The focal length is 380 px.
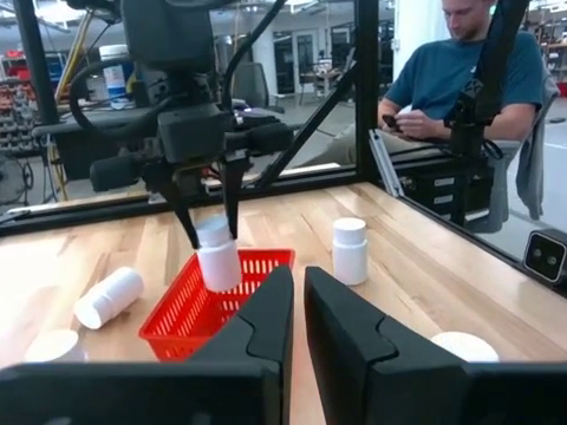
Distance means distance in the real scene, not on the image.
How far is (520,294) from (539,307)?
2.5 cm

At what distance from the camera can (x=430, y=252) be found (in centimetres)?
52.3

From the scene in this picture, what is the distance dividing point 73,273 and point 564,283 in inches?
24.01

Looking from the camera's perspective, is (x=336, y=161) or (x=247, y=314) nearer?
(x=247, y=314)

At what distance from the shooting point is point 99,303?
39.1 cm

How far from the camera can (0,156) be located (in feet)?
10.358

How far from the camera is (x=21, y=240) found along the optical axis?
64.5 cm

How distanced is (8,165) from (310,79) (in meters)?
2.902

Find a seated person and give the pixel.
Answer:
[460, 72]

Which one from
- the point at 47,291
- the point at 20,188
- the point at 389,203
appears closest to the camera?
the point at 47,291

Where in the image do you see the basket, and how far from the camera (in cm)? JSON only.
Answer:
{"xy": [207, 303], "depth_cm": 41.0}

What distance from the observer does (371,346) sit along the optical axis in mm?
63

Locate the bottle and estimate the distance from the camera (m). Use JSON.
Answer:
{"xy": [216, 256], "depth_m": 0.357}

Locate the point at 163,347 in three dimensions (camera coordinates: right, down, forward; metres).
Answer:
(-0.100, 0.113, 0.312)

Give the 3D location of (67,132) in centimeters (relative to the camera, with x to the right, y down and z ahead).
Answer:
(-56.1, -20.8, 96.2)

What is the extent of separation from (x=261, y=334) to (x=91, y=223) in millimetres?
725

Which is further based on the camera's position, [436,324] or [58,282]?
[58,282]

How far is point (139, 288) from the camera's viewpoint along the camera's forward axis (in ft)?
1.462

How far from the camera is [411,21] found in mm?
3130

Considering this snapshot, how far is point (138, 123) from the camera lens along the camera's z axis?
0.301 metres
